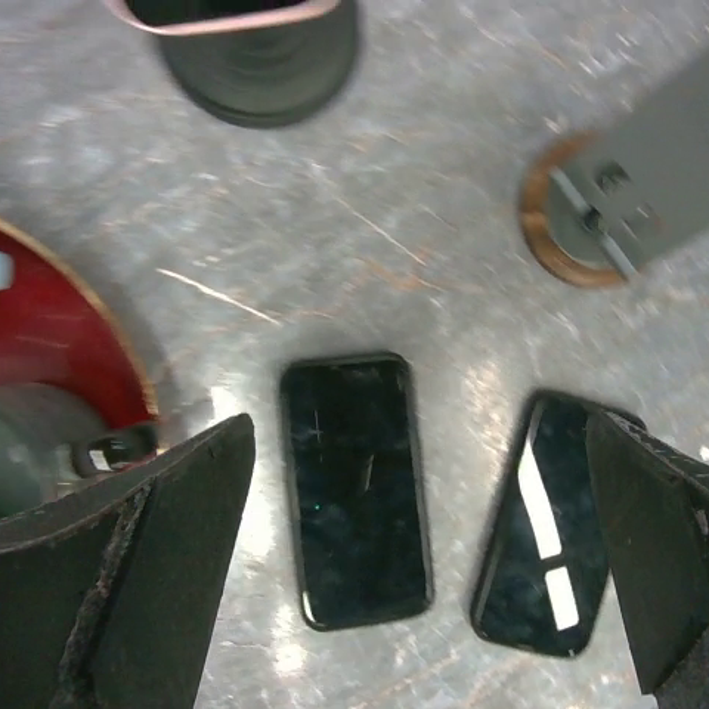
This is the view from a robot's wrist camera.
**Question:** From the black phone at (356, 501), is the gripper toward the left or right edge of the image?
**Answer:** right

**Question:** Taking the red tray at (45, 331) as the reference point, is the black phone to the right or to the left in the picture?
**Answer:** right

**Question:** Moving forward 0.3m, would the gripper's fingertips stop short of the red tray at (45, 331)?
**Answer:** nope

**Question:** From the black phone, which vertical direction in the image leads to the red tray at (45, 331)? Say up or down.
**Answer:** up

